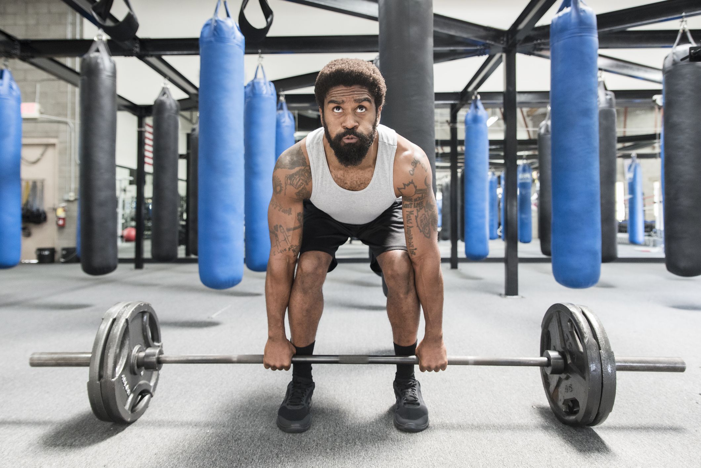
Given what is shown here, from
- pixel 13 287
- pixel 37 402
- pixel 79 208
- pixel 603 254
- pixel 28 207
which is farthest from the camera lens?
pixel 28 207

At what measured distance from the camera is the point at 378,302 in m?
3.07

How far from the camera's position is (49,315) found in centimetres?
266

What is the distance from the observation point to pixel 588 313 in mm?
1152

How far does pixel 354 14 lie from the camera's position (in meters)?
2.42

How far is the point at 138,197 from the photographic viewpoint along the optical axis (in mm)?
4762

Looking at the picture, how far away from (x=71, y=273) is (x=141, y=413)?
15.4 ft

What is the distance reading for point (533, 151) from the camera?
8.45 m

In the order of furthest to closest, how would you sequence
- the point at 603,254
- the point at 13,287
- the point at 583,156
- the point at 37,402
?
1. the point at 13,287
2. the point at 603,254
3. the point at 583,156
4. the point at 37,402

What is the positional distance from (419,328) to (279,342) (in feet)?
4.90

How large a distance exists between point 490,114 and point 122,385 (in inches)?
388

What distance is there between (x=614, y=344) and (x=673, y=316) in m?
1.03

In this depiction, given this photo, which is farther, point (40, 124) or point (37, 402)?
point (40, 124)

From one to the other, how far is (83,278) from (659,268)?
25.2 feet

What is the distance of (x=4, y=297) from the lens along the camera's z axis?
3.34m

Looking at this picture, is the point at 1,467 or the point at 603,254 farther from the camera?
the point at 603,254

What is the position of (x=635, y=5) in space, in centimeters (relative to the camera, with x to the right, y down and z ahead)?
(221, -177, 285)

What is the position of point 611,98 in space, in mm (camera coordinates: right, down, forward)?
(2128, -1109, 2992)

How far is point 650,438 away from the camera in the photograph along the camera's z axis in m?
1.12

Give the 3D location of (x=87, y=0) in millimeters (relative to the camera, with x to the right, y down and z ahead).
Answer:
(-1671, -1481, 2328)

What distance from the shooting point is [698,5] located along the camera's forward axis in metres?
2.51

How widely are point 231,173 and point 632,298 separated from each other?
11.4 ft
